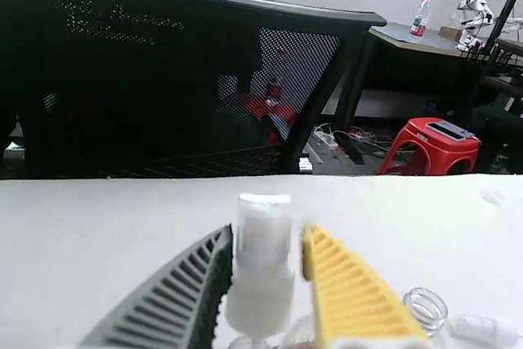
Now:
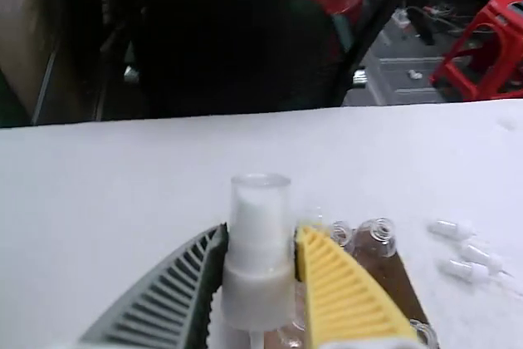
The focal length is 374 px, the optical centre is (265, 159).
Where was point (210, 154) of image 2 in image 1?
[104, 231]
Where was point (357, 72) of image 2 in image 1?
[302, 159]
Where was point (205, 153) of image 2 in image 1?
[96, 229]
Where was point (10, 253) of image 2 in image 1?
out of view
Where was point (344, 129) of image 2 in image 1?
[300, 199]
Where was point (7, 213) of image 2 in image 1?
out of view
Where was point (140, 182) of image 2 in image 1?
out of view
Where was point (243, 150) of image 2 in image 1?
[158, 225]
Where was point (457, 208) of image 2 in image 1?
[472, 295]
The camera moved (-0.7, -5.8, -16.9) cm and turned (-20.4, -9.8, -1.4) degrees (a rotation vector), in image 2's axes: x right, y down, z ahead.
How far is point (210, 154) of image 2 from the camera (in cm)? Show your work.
Match in image 1: (104, 231)
Lens distortion: small
With the camera's turn undone = (104, 231) rotated by (20.4, 9.8, 1.4) degrees = (176, 93)
Parallax in y = 93 - 154 = -61 px
Pixels from centre = 93 - 159 = -66 px
Depth = (focal length * move down - pixels from centre * move ahead) / parallax = (374 * (-5.8) - (-66) * (-16.9)) / (-61) = (-2169.2 - 1115.4) / (-61) = -3284.6 / (-61) = 53.8 cm
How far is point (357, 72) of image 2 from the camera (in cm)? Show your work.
Match in image 1: (302, 159)
Lens distortion: small
With the camera's turn undone = (302, 159) rotated by (20.4, 9.8, 1.4) degrees = (376, 19)
Parallax in y = 19 - 72 = -53 px
Pixels from centre = 19 - 159 = -140 px
Depth = (focal length * move down - pixels from centre * move ahead) / parallax = (374 * (-5.8) - (-140) * (-16.9)) / (-53) = (-2169.2 - 2366) / (-53) = -4535.2 / (-53) = 85.6 cm
